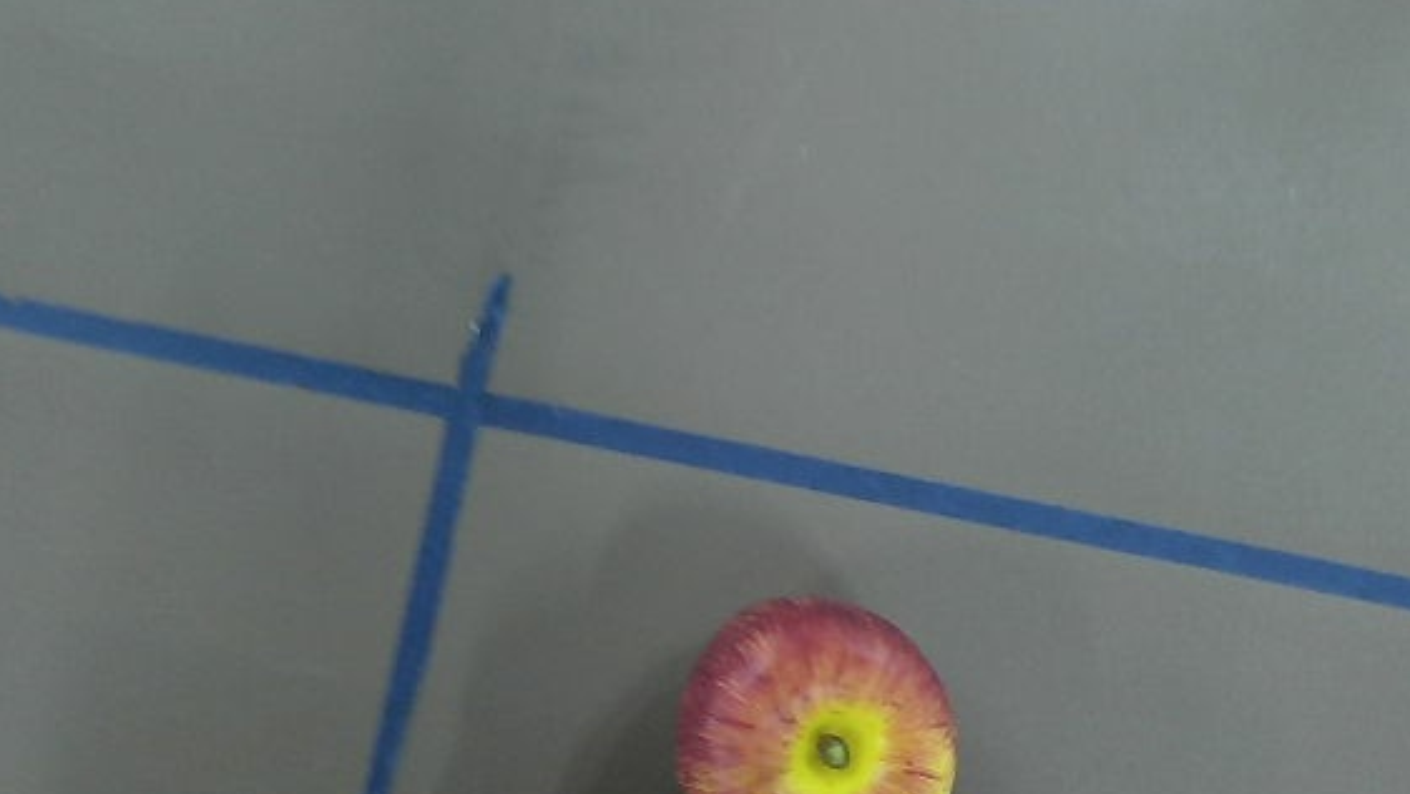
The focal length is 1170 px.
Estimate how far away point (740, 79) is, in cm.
36.8
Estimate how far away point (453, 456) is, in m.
0.34
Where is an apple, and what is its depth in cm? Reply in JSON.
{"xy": [815, 717], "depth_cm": 28.2}
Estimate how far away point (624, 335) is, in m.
0.35
